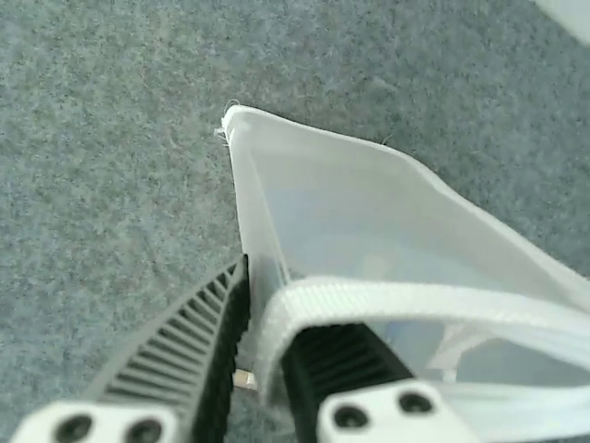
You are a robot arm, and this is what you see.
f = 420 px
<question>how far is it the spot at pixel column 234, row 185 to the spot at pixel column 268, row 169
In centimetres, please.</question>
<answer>3.2 cm</answer>
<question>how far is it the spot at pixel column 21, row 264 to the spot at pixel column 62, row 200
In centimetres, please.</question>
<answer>4.5 cm</answer>
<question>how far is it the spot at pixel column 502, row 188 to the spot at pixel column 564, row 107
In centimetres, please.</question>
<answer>10.0 cm</answer>
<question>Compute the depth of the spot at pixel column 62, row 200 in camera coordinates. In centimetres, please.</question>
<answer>26.2 cm</answer>
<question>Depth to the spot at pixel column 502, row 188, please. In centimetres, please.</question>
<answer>35.4 cm</answer>
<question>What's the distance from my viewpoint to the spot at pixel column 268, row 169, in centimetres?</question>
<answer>27.2 cm</answer>
